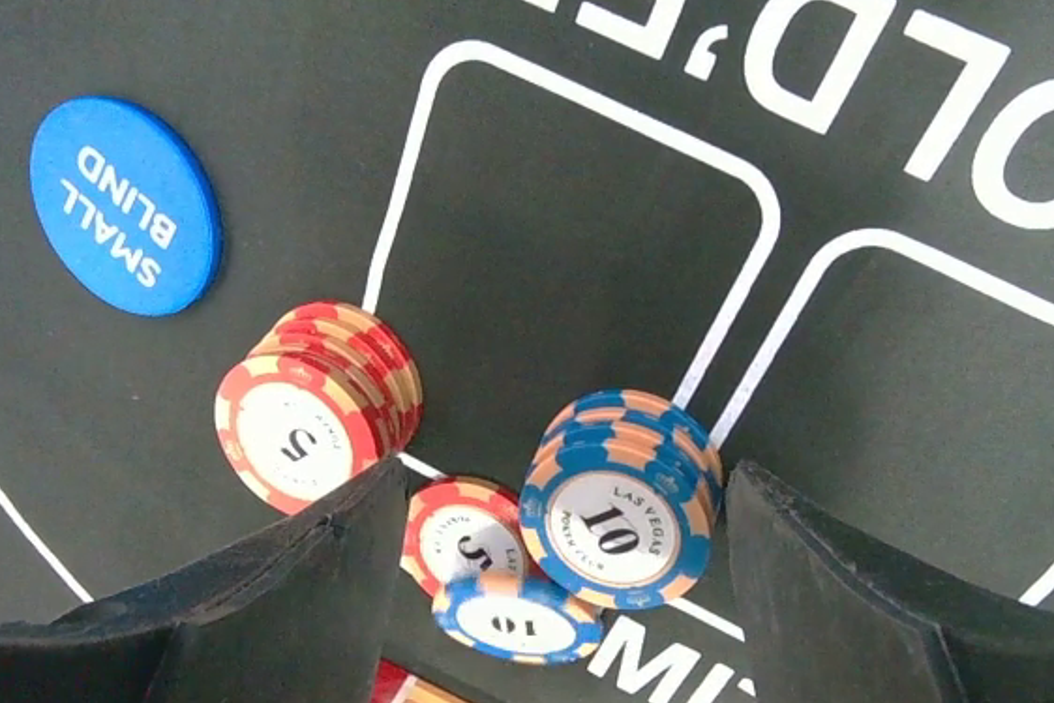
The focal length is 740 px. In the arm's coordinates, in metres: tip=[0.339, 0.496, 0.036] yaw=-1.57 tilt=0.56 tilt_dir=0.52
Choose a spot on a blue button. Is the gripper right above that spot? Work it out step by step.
Blue button: at (122, 194)
Spot straight below the gripper: (563, 478)
Gap right in the image ~ -0.105 m
Gap up in the image ~ 0.052 m
Image right, in the arm's axes = (cos(yaw), sin(yaw)) = (cos(-1.57), sin(-1.57)) = (0.001, -1.000)
Image up, in the arm's axes = (-sin(yaw), cos(yaw)) = (1.000, 0.001)
Move = gap right * image right + gap up * image up = -0.105 * (0.001, -1.000) + 0.052 * (1.000, 0.001) = (0.052, 0.105) m
Target = tip + move = (0.339, 0.496) + (0.052, 0.105) = (0.391, 0.601) m
Length of the move = sqrt(0.052**2 + 0.105**2) = 0.117 m
Lined up (within 0.02 m)? 0.117 >= 0.02, so no
